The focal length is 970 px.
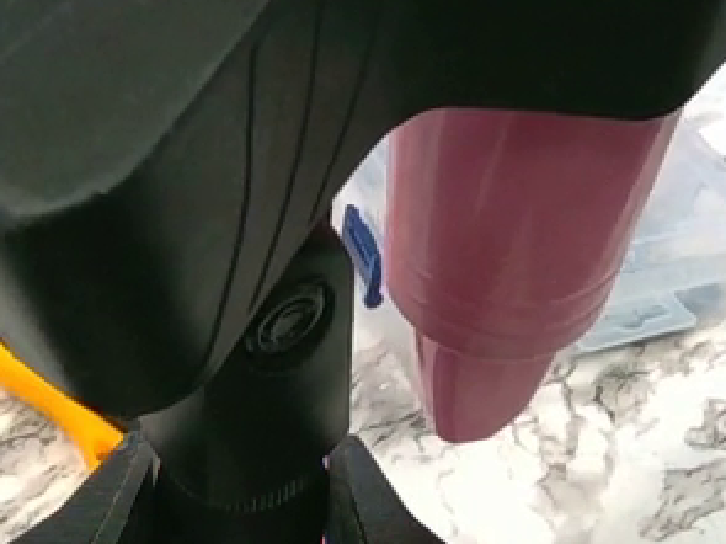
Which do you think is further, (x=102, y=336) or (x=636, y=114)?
(x=636, y=114)

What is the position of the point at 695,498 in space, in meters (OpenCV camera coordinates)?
(0.103, 0.071, 0.305)

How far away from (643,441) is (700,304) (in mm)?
57

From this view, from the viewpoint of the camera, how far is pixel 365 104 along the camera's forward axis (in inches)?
3.15

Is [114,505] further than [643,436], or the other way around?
[643,436]

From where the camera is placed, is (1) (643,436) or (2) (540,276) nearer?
(2) (540,276)

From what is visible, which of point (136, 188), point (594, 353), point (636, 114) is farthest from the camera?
point (594, 353)

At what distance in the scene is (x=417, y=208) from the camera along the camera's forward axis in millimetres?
119

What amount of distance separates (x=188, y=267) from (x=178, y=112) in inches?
0.44

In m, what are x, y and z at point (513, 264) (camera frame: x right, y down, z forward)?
(0.018, -0.001, 0.117)

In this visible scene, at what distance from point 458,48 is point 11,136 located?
0.04m

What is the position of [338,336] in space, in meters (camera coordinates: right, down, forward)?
(-0.003, 0.007, 0.105)

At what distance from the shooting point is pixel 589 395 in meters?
0.33

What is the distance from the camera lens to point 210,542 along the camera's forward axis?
121 millimetres

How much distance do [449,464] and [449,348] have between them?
0.589 feet

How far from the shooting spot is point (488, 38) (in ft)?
0.28

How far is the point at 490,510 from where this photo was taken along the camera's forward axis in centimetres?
29.4

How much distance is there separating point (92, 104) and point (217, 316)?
1.9cm

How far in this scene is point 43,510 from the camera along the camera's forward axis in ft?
0.91

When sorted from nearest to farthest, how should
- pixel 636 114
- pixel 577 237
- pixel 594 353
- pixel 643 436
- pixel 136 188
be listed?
1. pixel 136 188
2. pixel 636 114
3. pixel 577 237
4. pixel 643 436
5. pixel 594 353

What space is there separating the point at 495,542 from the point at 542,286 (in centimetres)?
18.5

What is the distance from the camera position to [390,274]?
13.4cm

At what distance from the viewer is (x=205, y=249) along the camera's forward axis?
0.208 feet
